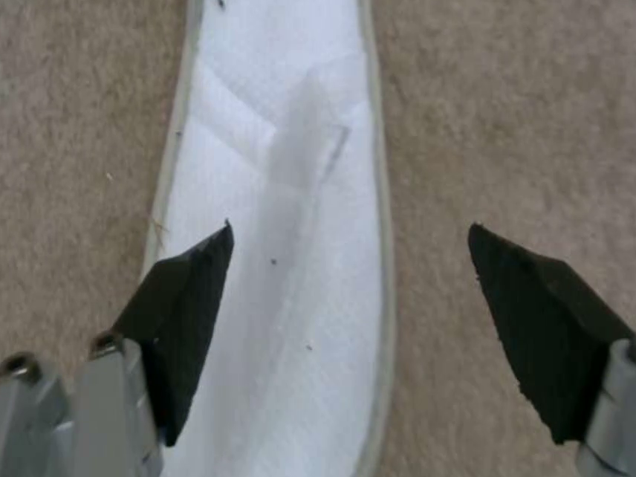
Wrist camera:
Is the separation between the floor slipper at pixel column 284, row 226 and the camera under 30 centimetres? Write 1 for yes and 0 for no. 1
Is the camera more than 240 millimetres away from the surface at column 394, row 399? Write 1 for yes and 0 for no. 0
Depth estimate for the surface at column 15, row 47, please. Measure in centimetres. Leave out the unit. 16.1
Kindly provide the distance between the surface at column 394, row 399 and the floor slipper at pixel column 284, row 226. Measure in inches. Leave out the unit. 3.1
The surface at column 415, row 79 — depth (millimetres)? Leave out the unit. 184
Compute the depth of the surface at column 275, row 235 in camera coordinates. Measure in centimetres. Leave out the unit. 16.1
